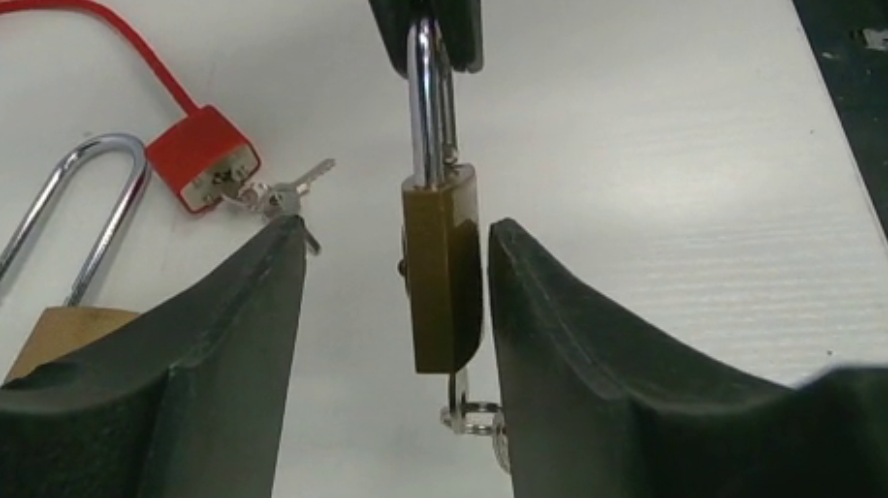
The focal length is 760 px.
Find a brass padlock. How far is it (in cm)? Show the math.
Position in the image: (439, 190)
Edges: (425, 10), (449, 373)
Span in pixels = sqrt((449 - 425)^2 + (373 - 10)^2) = 364 px
Actual span ≈ 6.1 cm
Distance = focal length * actual span / span in pixels = 760 * 6.1 / 364 = 12.7 cm
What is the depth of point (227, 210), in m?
0.28
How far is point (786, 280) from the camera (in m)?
0.22
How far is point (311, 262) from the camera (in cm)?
26.2
